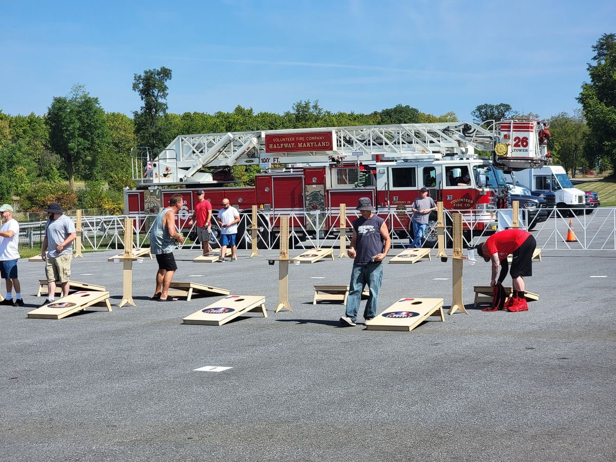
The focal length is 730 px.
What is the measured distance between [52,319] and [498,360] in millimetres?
7406

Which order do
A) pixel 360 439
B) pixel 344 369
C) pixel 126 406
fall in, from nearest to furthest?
pixel 360 439 → pixel 126 406 → pixel 344 369

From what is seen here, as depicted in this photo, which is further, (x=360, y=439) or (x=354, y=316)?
(x=354, y=316)

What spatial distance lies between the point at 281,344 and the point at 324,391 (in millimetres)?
2499

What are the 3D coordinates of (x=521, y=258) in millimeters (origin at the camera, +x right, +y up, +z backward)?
(3376, -435, -11508)

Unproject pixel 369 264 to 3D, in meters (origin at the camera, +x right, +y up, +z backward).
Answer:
(0.91, -0.50, -10.73)

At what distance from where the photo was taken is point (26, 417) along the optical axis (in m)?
6.44

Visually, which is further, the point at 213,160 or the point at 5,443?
the point at 213,160

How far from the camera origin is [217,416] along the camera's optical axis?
632 cm

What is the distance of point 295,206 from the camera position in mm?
25969

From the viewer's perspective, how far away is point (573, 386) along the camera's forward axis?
276 inches

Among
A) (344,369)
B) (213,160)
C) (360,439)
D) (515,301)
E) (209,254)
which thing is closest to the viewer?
(360,439)

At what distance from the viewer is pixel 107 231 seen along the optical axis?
27938 millimetres

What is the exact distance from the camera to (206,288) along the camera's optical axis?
1362 centimetres

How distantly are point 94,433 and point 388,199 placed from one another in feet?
64.8

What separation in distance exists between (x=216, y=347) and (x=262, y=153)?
18.4 m

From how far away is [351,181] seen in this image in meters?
25.5

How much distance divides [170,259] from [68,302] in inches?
80.3

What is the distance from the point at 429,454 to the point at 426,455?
0.10 feet

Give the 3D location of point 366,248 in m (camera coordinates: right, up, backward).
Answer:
(0.87, -0.26, -10.73)

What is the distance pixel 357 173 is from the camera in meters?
25.3

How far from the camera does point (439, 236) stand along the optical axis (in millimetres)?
20828

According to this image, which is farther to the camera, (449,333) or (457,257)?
(457,257)
